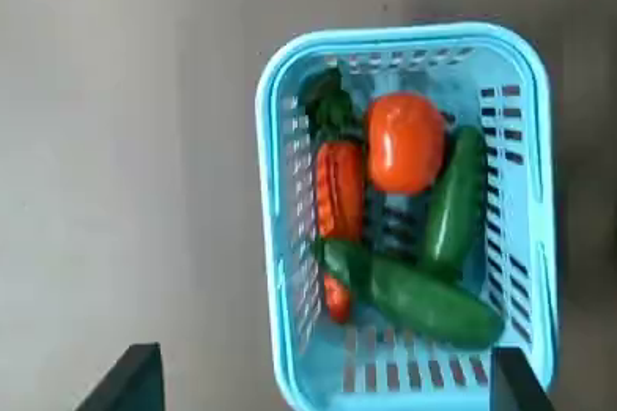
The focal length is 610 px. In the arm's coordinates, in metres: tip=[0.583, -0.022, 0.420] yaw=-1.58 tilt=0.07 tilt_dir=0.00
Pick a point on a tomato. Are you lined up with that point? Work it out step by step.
Tomato: at (402, 140)
Going straight down, the gripper lands at: (356, 186)
Gap right in the image ≈ 0.038 m
Gap up in the image ≈ 0.040 m
Image right, in the arm's axes = (cos(yaw), sin(yaw)) = (cos(-1.58), sin(-1.58)) = (-0.009, -1.000)
Image up, in the arm's axes = (-sin(yaw), cos(yaw)) = (1.000, -0.009)
Move = gap right × image right + gap up × image up = 0.038 × (-0.009, -1.000) + 0.040 × (1.000, -0.009) = (0.040, -0.038) m
Target = tip + move = (0.583, -0.022) + (0.040, -0.038) = (0.623, -0.060) m
Length of the move = √(0.040² + (-0.038)²) = 0.055 m
Lined up (within 0.02 m)? 0.055 ≥ 0.02, so no
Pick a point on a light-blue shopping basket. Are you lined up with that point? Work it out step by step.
Light-blue shopping basket: at (526, 156)
Going straight down, the gripper lands at: (356, 186)
Gap right in the image ≈ 0.123 m
Gap up in the image ≈ 0.030 m
Image right, in the arm's axes = (cos(yaw), sin(yaw)) = (cos(-1.58), sin(-1.58)) = (-0.009, -1.000)
Image up, in the arm's axes = (-sin(yaw), cos(yaw)) = (1.000, -0.009)
Move = gap right × image right + gap up × image up = 0.123 × (-0.009, -1.000) + 0.030 × (1.000, -0.009) = (0.029, -0.123) m
Target = tip + move = (0.583, -0.022) + (0.029, -0.123) = (0.612, -0.145) m
Length of the move = √(0.029² + (-0.123)²) = 0.126 m
Lined up (within 0.02 m)? 0.126 ≥ 0.02, so no
